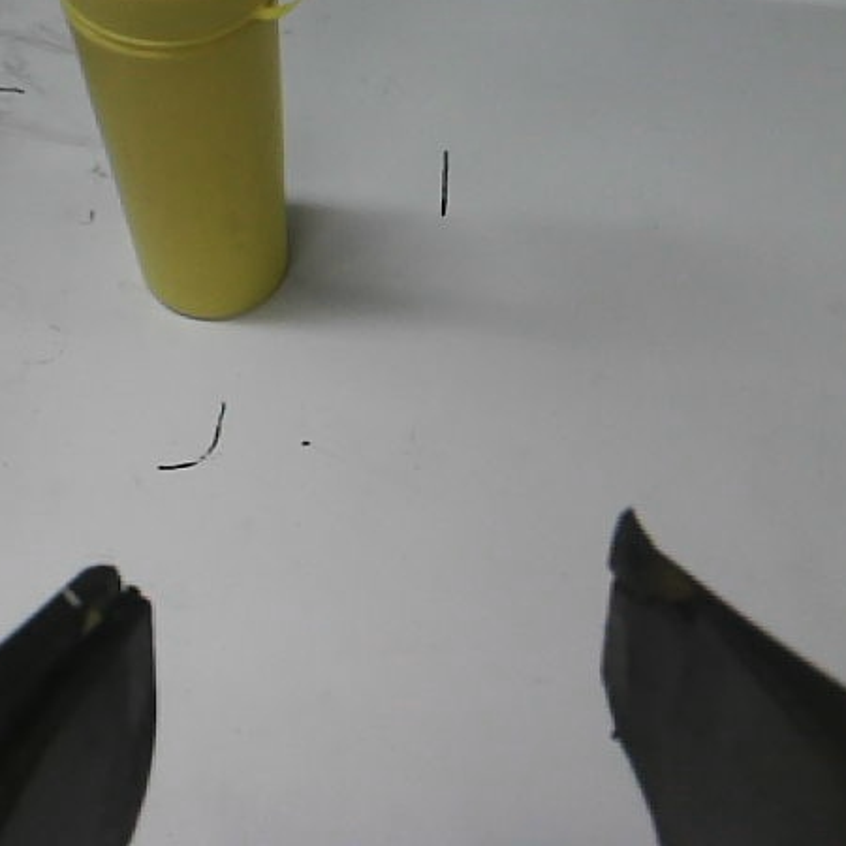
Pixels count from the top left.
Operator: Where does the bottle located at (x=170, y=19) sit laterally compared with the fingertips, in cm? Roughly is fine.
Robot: About 5 cm to the left, I think.
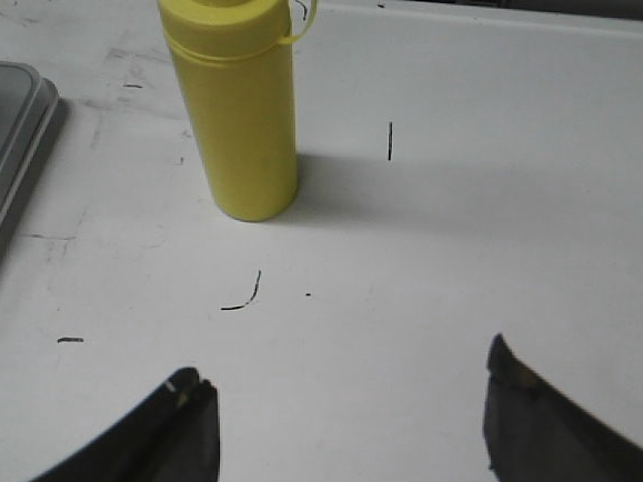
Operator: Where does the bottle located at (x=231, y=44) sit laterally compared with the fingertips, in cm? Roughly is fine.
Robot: About 5 cm to the left, I think.
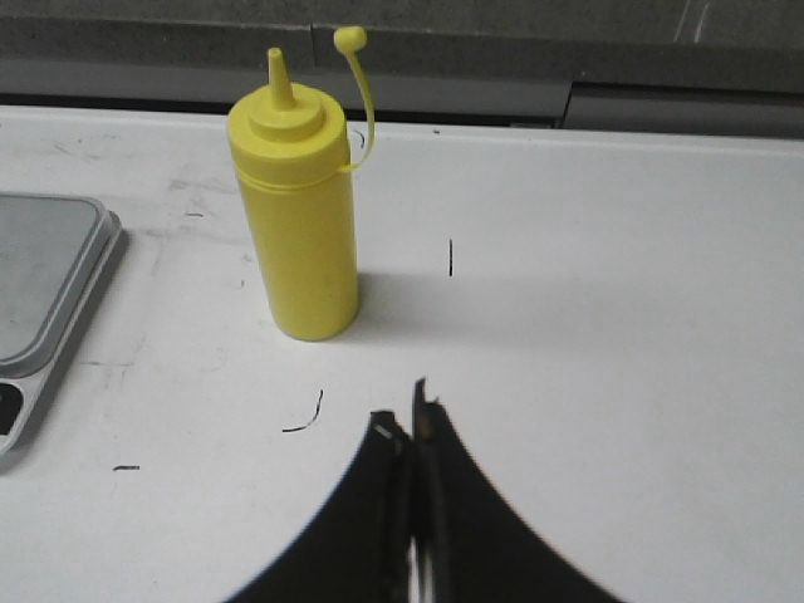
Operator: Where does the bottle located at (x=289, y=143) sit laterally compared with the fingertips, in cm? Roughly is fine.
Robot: About 6 cm to the left, I think.
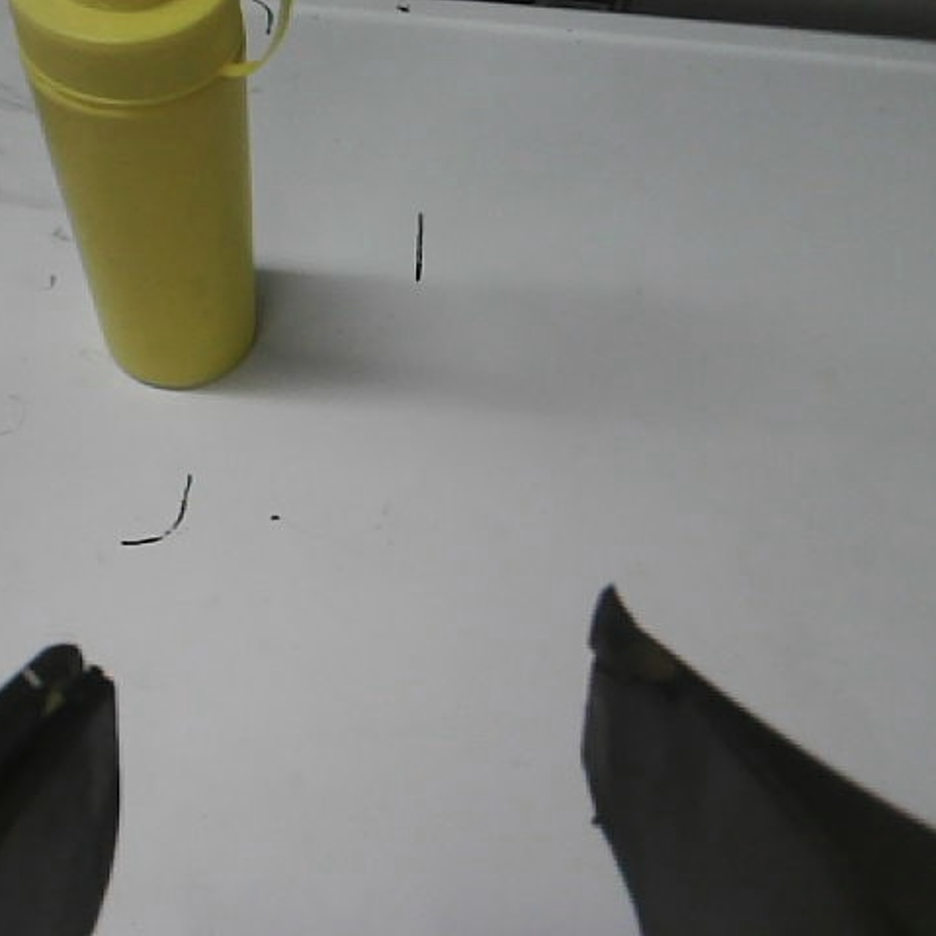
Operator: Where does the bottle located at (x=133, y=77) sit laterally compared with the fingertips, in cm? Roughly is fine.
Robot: About 5 cm to the left, I think.
